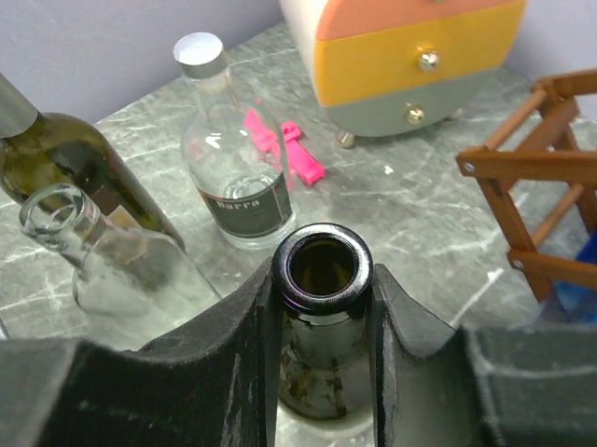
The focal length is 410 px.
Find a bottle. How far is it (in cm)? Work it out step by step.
Position in the image: (51, 149)
Edges: (11, 197), (72, 118)
Apparent size = √((72 - 11)² + (197 - 118)²) = 100 px
True size ≈ 6.7 cm
Distance = focal length · true size / apparent size = 410 · 6.7 / 100 = 27.5 cm
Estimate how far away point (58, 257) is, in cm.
44.7
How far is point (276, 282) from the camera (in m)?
0.12
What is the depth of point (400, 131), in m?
0.51
